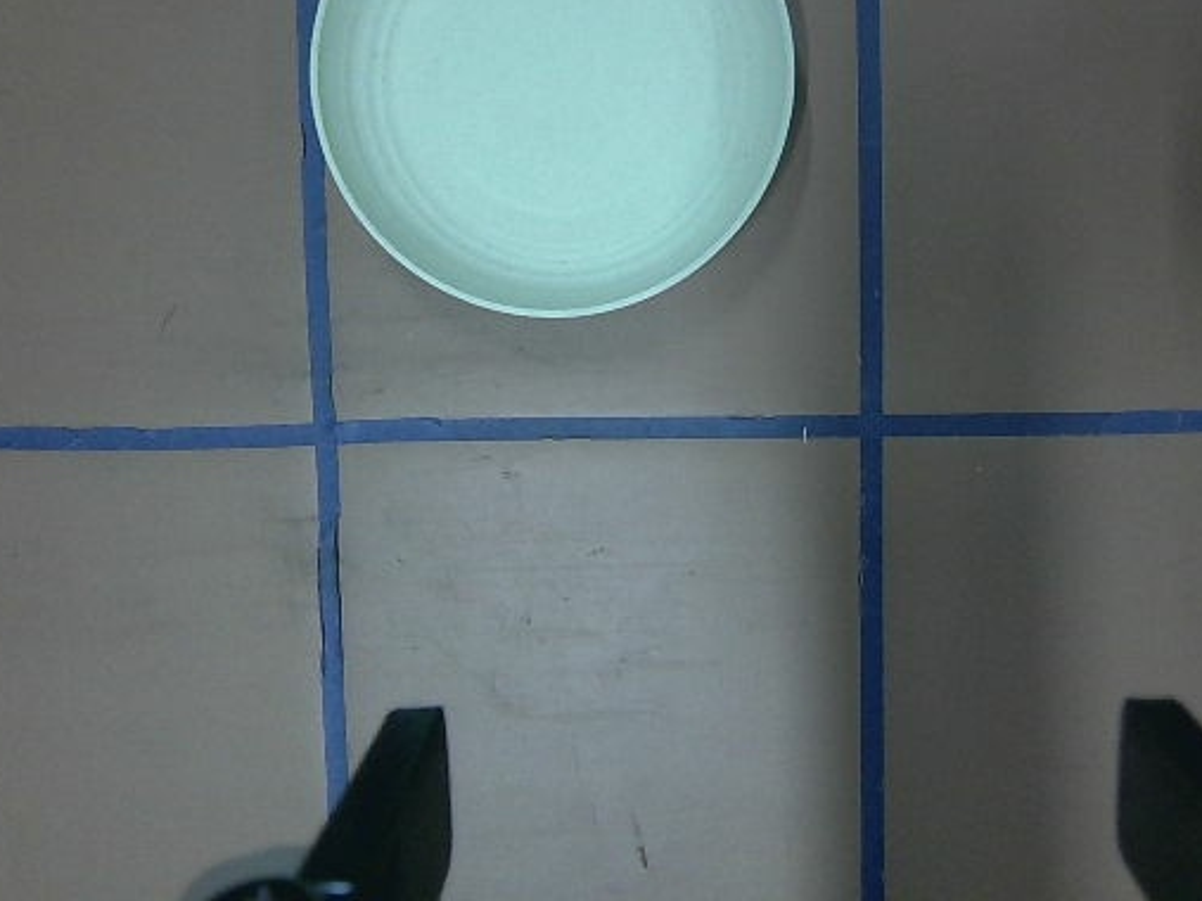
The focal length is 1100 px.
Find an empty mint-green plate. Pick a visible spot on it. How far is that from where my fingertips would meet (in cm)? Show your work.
Where the fingertips would meet: at (776, 729), depth ≈ 16.0 cm
Empty mint-green plate: at (551, 65), depth ≈ 47.0 cm
Forward = object depth − fingertip depth = 47.0 − 16.0 = 31.0 cm
Right of the fingertips ≈ -7.4 cm
Down from the fingertips ≈ -17.2 cm
Total distance = √(forward² + right² + down²) = √(31.0² + (-7.4)² + (-17.2)²) = 36.2 cm
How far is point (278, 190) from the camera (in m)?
0.483
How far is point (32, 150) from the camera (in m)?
0.487
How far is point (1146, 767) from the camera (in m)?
0.139
